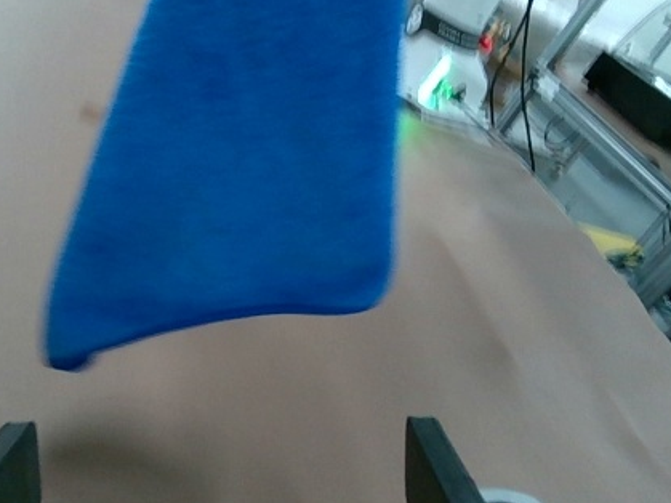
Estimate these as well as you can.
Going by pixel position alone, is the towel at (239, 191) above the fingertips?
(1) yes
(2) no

1

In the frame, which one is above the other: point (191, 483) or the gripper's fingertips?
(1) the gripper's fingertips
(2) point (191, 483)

1

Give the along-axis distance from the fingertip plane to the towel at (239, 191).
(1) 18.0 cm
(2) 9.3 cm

2

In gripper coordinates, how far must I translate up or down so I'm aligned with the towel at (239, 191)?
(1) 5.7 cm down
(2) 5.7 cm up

2

